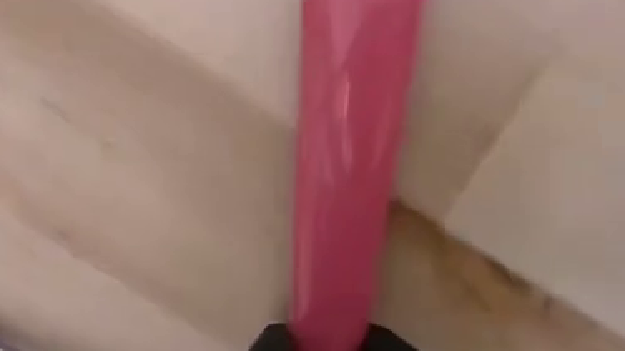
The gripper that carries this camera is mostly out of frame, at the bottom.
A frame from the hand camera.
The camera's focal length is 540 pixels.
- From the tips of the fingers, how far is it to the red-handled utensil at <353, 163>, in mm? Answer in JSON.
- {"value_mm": 44}
